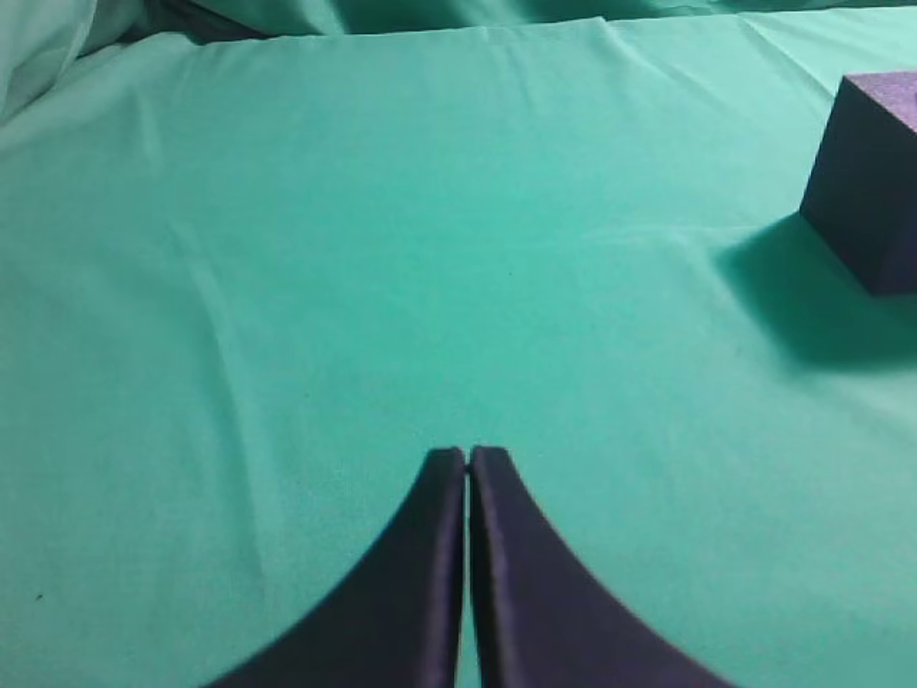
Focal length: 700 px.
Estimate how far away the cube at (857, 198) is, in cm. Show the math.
Real size ≈ 9.9 cm
Edges: (857, 73), (857, 278)
Size in pixels = 278 − 73 = 205 px
Depth = focal length × real size / size in pixels = 700 × 9.9 / 205 = 33.8 cm
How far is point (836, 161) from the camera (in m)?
0.36
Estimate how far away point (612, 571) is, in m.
0.24
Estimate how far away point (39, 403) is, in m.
0.32
